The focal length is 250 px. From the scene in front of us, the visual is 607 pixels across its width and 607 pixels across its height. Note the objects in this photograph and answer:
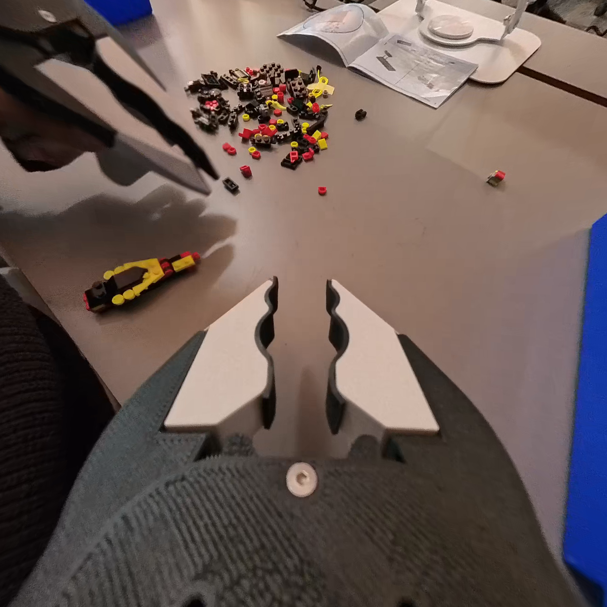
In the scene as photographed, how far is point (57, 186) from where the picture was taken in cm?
25.1

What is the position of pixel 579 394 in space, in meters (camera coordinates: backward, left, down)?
(-0.170, -0.184, 0.061)

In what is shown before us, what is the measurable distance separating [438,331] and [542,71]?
1.378ft

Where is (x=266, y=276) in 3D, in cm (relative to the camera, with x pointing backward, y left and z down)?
(-21.3, 3.1, -2.3)

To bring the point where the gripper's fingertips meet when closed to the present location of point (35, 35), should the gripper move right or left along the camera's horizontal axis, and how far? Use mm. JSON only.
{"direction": "left", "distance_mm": 144}

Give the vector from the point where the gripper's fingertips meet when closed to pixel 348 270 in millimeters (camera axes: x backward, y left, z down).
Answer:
(-63, -38, -13)

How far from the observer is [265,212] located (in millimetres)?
241

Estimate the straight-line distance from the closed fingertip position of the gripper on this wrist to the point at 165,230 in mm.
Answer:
156

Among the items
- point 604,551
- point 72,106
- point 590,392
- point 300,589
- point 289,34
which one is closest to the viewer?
point 300,589

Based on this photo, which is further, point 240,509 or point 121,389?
point 121,389

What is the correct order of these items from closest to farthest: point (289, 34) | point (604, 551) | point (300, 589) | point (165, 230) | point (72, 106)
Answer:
point (300, 589) → point (604, 551) → point (72, 106) → point (165, 230) → point (289, 34)

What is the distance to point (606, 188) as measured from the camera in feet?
0.837

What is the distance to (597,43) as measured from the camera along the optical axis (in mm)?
369

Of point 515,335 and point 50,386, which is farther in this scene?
point 515,335

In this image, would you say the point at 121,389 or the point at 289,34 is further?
the point at 289,34

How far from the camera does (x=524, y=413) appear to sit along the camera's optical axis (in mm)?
171

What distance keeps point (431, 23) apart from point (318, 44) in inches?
6.57

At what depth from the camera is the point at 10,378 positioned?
13.8 cm

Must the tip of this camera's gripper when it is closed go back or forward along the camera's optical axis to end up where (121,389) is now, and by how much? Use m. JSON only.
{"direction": "forward", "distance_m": 0.023}

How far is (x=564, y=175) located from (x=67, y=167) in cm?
51.1

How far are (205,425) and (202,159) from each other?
212 millimetres

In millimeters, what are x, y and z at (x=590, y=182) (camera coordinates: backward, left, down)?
(-258, -291, -122)

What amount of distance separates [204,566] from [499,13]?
701mm

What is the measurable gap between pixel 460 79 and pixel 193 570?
19.05 inches

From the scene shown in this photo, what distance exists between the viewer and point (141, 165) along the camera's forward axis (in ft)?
0.593

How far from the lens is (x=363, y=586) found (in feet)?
0.125

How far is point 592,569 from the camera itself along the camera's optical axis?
0.121 m
